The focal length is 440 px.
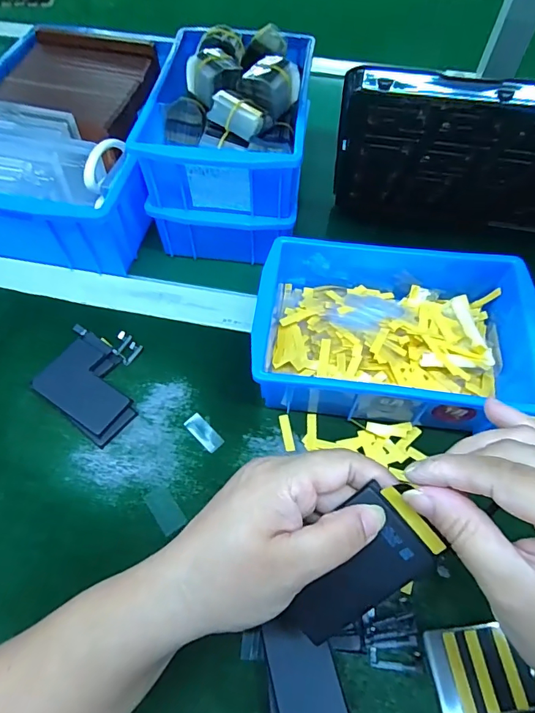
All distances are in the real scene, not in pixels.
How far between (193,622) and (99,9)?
87.4 centimetres

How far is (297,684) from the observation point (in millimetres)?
243

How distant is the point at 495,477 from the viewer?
17.3cm

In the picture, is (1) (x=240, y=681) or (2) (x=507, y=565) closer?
(2) (x=507, y=565)

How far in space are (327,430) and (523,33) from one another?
0.568 metres

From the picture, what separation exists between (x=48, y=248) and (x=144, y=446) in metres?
0.212

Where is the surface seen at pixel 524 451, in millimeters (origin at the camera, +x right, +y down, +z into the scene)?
(109, 40, 187)

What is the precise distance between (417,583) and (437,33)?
0.868 m

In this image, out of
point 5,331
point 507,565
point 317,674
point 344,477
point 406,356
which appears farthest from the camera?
point 5,331

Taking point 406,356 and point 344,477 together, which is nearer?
point 344,477

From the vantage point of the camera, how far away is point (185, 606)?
0.181 m

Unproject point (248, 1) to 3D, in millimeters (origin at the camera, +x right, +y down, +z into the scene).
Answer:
(-32, -589, 730)

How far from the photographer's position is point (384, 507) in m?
0.210

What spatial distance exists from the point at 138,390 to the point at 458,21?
2.683ft

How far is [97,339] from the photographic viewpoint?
1.237 feet

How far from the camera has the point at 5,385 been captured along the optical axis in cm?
35.6

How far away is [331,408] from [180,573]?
193mm

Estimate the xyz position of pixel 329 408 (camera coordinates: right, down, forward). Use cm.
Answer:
(4.9, 4.2, 35.0)

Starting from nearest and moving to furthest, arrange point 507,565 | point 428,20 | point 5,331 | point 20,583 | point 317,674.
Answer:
point 507,565 → point 317,674 → point 20,583 → point 5,331 → point 428,20

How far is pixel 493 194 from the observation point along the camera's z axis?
41.9 centimetres

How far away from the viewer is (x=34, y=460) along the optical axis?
1.067ft

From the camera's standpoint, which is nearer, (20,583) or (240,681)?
(240,681)

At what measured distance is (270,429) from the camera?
0.340 metres
